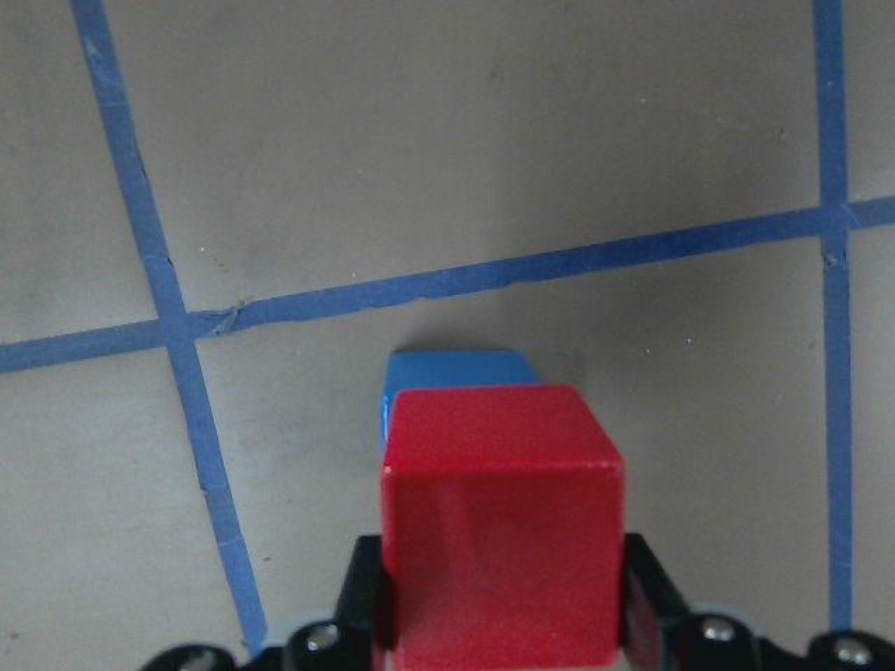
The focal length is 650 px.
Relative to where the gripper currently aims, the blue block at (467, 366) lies 0.2 in left and 1.6 in up.
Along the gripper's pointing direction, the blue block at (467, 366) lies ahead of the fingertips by 2.4 in.
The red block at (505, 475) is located 1.5 in from the end effector's fingertips.
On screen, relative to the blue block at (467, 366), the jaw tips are lower.
